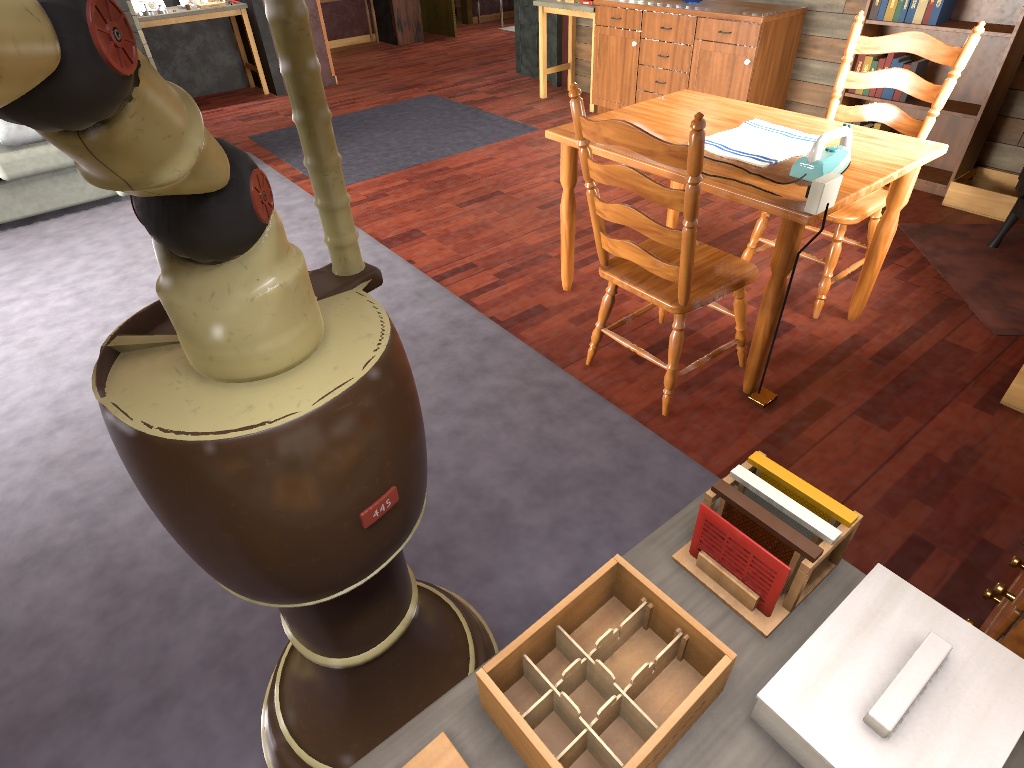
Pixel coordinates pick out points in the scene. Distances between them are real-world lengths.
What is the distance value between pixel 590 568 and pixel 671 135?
1.696 m

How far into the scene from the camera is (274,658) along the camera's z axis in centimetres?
155.6

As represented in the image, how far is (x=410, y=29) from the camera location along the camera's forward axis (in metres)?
8.158

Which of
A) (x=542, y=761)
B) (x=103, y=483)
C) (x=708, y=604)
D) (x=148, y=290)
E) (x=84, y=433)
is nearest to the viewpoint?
(x=542, y=761)

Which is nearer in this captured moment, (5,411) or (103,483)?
(103,483)

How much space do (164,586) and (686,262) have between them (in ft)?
5.957

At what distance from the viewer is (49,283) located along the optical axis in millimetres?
3228

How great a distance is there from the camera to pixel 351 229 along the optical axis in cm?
82.9

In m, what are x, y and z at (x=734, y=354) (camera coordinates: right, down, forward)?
(0.926, -0.123, 2.482)

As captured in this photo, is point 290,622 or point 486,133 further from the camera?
point 486,133

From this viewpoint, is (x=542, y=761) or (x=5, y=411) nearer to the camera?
(x=542, y=761)

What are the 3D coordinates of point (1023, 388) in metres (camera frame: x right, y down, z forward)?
(1.805, 0.016, 2.105)

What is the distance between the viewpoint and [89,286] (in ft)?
10.437

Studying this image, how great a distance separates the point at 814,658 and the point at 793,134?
217.8 centimetres

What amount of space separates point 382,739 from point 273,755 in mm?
269

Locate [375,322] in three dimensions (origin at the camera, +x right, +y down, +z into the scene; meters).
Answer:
(-0.177, -0.080, 0.774)

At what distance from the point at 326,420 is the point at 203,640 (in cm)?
130.3

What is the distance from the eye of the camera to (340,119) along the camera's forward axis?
5.463 meters

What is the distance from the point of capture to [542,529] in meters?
1.835

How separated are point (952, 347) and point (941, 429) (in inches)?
22.17

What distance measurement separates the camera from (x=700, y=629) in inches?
26.47

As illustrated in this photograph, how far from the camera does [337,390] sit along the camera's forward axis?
671mm

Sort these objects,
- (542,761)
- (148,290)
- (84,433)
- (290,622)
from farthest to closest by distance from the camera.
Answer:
1. (148,290)
2. (84,433)
3. (290,622)
4. (542,761)
